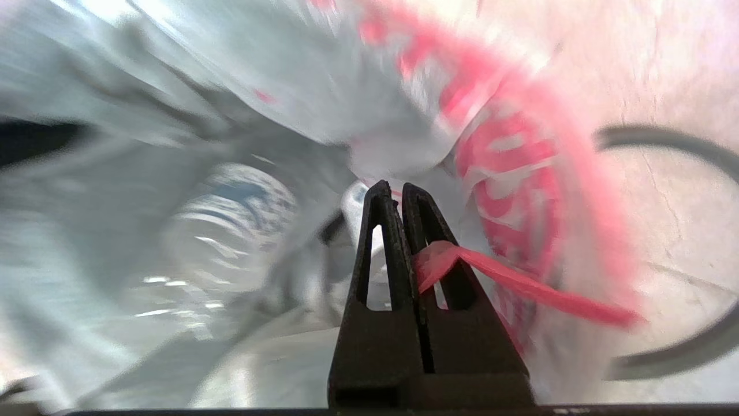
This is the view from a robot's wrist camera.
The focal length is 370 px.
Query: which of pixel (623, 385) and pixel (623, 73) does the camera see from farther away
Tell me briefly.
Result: Of pixel (623, 385) and pixel (623, 73), the one sitting further away is pixel (623, 385).
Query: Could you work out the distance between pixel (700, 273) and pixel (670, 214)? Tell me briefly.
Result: Pixel (700, 273) and pixel (670, 214) are 6.6 cm apart.
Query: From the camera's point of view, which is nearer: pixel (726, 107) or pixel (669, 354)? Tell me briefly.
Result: Between pixel (726, 107) and pixel (669, 354), the one closer to the camera is pixel (726, 107).
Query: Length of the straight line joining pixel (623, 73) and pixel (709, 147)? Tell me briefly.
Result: Measured point to point, pixel (623, 73) and pixel (709, 147) are 9.3 cm apart.
